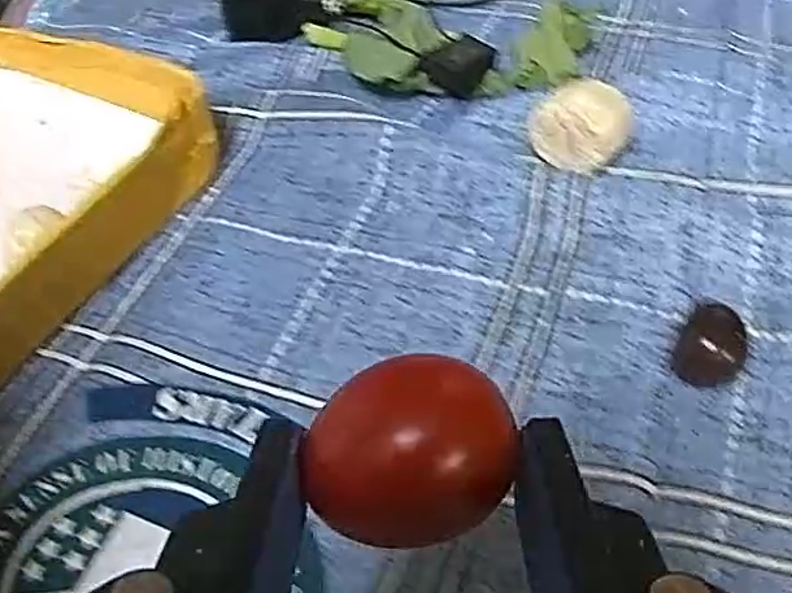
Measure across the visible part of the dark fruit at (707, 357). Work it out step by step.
Real span ~ 2.8 cm
Endpoints: (696, 387), (727, 305)
Apparent span = sqrt((727 - 696)**2 + (387 - 305)**2) = 88 px
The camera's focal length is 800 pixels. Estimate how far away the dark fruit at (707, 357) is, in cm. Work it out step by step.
Depth = focal length * real span / apparent span = 800 * 2.8 / 88 = 25.5 cm
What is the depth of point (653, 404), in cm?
24.0
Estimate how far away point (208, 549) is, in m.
0.08
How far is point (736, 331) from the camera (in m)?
0.24
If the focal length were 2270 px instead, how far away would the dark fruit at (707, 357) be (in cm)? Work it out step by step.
Depth = focal length * real span / apparent span = 2270 * 2.8 / 88 = 72.2 cm
